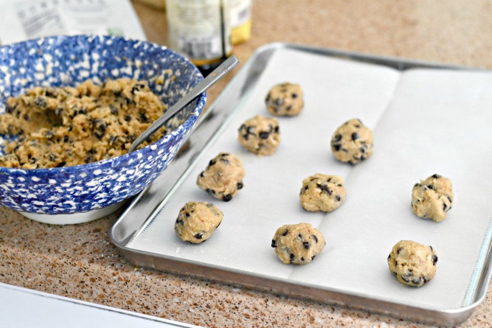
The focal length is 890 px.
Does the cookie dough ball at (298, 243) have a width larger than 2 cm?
yes
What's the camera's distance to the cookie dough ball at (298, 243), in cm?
about 69.0 cm
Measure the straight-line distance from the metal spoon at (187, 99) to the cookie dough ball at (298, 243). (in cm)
about 14.9 cm
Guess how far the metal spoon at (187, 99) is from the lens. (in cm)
about 72.7 cm
